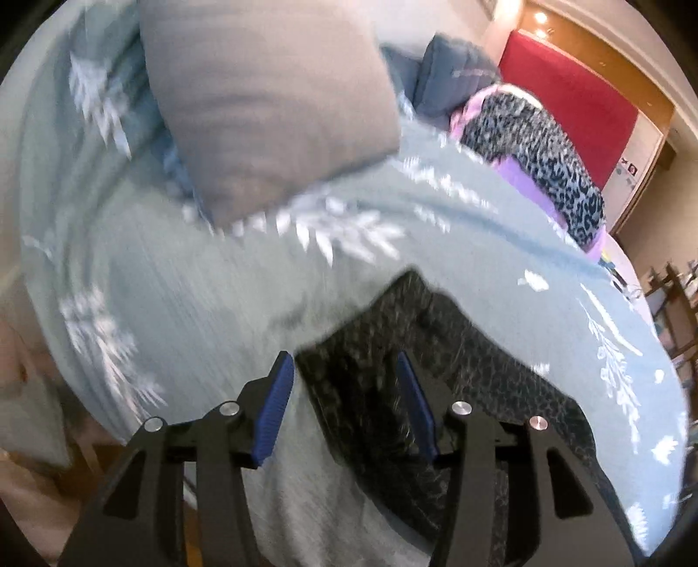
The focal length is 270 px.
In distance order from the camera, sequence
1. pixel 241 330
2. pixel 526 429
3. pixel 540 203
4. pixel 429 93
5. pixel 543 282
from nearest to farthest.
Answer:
pixel 526 429, pixel 241 330, pixel 543 282, pixel 540 203, pixel 429 93

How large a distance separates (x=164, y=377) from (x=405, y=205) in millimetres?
370

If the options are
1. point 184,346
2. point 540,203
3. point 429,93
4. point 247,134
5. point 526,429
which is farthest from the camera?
point 429,93

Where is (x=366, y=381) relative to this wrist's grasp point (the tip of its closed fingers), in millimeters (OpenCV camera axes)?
(14, 28, 42)

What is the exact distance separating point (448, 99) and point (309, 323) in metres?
1.297

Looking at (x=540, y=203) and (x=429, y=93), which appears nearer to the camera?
(x=540, y=203)

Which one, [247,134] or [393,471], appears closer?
[393,471]

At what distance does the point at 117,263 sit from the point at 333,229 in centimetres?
25.2

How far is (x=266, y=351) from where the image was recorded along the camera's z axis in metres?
0.206

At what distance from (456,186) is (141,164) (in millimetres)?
558

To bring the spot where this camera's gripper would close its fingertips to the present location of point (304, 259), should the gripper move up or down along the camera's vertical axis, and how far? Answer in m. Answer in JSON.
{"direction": "up", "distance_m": 0.065}

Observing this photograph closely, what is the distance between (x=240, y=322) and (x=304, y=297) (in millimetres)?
66

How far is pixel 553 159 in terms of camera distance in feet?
2.252

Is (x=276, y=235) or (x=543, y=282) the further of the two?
(x=543, y=282)

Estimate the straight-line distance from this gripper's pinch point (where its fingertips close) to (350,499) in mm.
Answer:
106

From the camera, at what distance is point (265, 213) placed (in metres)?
0.308

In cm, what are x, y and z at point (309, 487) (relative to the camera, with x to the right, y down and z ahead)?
(-2.4, 13.1, 13.9)

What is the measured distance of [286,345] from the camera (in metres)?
0.216

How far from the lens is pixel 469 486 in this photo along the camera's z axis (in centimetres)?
4.5

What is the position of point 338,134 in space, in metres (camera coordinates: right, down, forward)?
(-0.010, -0.217, 0.337)

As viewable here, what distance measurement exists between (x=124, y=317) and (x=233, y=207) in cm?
16.8

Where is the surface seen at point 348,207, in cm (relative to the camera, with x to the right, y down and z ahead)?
(0.5, -10.6, 34.5)

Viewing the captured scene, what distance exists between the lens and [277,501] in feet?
0.425

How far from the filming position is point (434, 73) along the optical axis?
0.818 metres

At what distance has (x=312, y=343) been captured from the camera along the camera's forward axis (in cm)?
22.6

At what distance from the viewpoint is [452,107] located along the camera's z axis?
1.077 m

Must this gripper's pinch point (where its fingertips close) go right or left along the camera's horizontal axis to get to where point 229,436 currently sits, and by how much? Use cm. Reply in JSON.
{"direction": "left", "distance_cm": 3.4}
